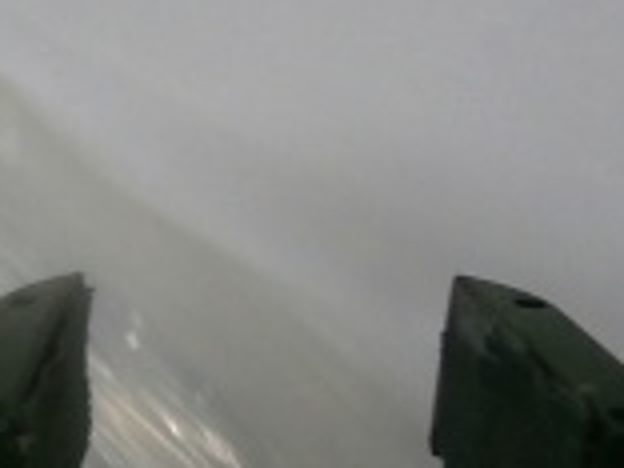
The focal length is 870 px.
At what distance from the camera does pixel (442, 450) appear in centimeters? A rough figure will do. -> 10 centimetres.
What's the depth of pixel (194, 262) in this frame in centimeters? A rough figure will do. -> 16 centimetres.
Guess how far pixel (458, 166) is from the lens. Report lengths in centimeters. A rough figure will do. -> 17 centimetres.
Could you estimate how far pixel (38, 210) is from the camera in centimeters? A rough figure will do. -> 17 centimetres.
